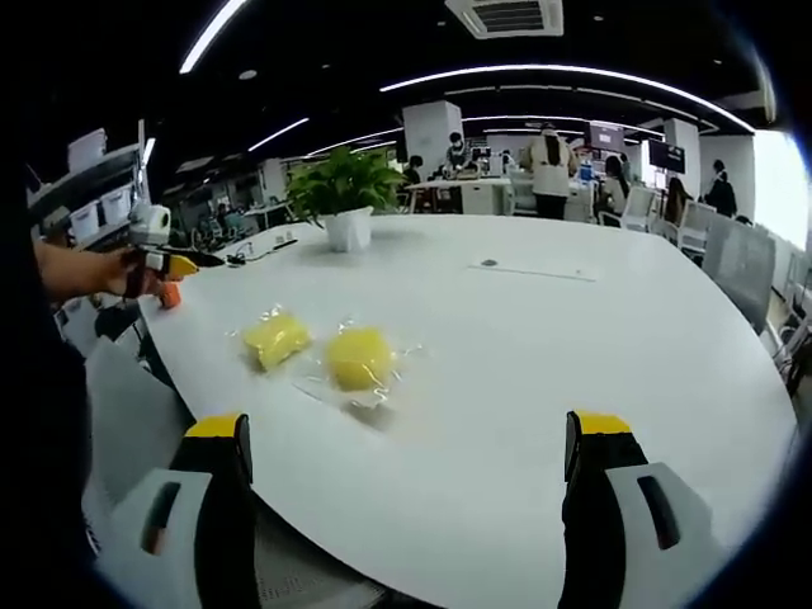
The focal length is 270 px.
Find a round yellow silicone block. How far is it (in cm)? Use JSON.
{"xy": [359, 354], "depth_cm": 30.1}
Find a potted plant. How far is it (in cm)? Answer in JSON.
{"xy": [353, 176], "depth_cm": 70.9}
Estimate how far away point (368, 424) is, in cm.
25.6
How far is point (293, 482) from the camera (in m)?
0.192
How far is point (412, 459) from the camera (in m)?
0.214
